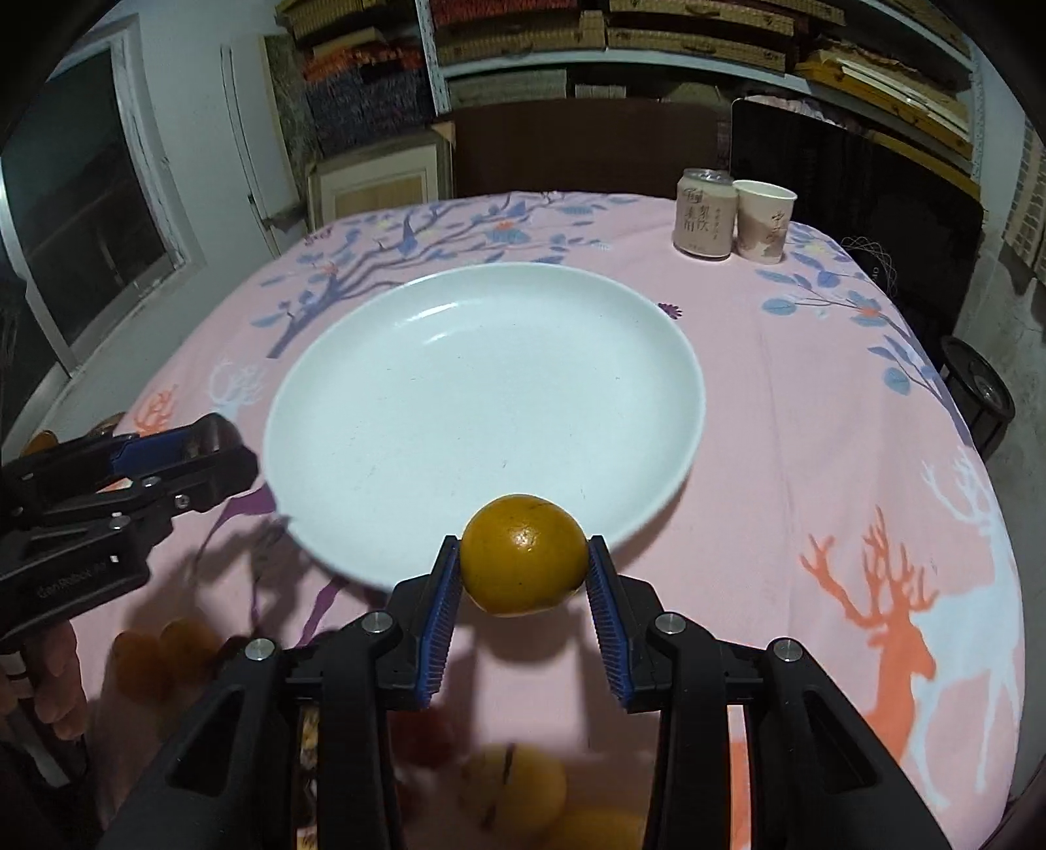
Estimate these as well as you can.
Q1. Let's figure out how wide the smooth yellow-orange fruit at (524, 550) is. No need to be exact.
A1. Something like 36 mm.

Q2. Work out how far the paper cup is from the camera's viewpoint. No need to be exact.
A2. About 300 mm.

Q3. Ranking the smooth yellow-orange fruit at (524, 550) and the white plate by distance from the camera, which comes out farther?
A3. The white plate sits farther back.

